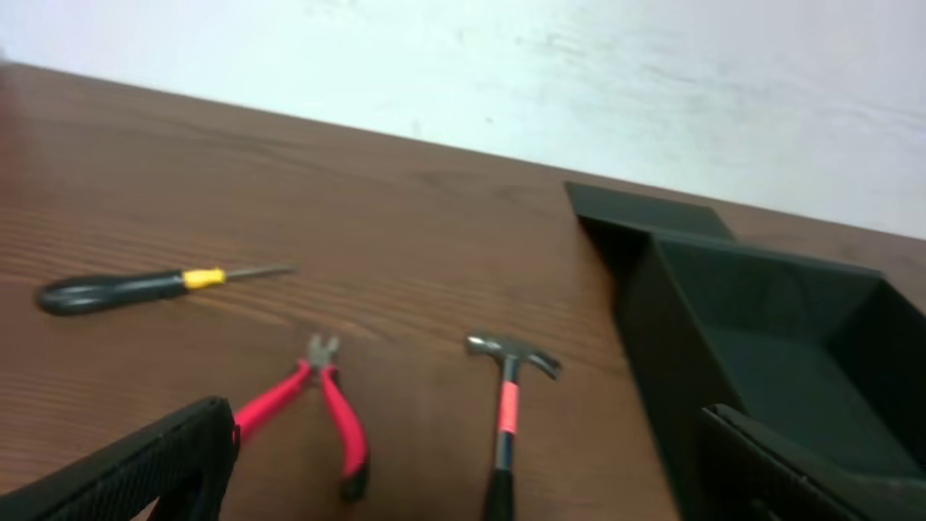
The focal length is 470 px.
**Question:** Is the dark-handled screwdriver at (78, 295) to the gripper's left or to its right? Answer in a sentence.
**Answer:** The dark-handled screwdriver lies to the gripper's left.

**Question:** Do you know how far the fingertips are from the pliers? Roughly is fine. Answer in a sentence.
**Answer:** Distance from the claw tips to the pliers is estimated at 8 inches.

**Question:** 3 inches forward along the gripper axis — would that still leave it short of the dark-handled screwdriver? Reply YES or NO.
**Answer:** YES.

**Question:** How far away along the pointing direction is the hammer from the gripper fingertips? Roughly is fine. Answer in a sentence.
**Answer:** Projected onto the approach axis, the distance from the fingertips to the hammer comes to 8 inches.

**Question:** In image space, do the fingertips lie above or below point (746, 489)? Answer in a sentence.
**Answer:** The fingertips appear above point (746, 489) in the photo.

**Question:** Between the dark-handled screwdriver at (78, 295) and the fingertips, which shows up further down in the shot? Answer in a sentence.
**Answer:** The fingertips are further down in the shot.

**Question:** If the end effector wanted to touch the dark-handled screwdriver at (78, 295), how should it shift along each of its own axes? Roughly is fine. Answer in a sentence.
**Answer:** Using the gripper's own axes, the move from the fingertips to the dark-handled screwdriver at (78, 295) is 9 inches left, 3 inches down and 7 inches forward.

